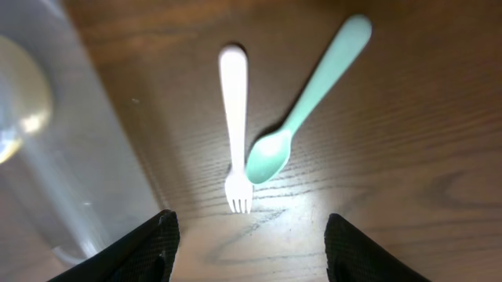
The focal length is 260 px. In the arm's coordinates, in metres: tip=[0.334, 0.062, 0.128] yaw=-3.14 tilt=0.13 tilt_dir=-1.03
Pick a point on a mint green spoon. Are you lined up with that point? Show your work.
Mint green spoon: pixel (271, 151)
Going straight down, the gripper lands at: (259, 129)
Gap right in the image ~ 0.011 m
Gap up in the image ~ -0.019 m
Image right, in the arm's axes = (cos(yaw), sin(yaw)) = (cos(-3.14), sin(-3.14)) = (-1.000, -0.002)
Image up, in the arm's axes = (-sin(yaw), cos(yaw)) = (0.002, -1.000)
Move = gap right * image right + gap up * image up = 0.011 * (-1.000, -0.002) + (-0.019) * (0.002, -1.000) = (-0.011, 0.019) m
Target = tip + move = (0.334, 0.062) + (-0.011, 0.019) = (0.323, 0.081) m
Length of the move = sqrt((-0.011)**2 + 0.019**2) = 0.022 m
Lined up (within 0.02 m)? 0.022 >= 0.02, so no
